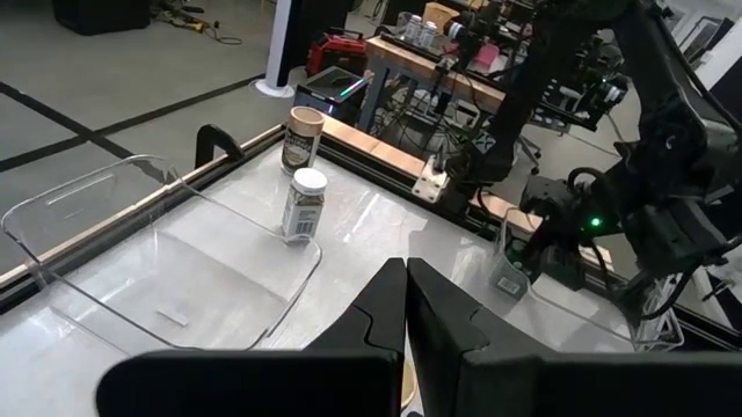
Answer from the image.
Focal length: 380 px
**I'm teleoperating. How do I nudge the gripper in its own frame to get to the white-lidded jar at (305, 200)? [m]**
left 0.103 m, down 0.103 m, forward 0.383 m

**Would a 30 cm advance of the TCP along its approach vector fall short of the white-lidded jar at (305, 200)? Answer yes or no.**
yes

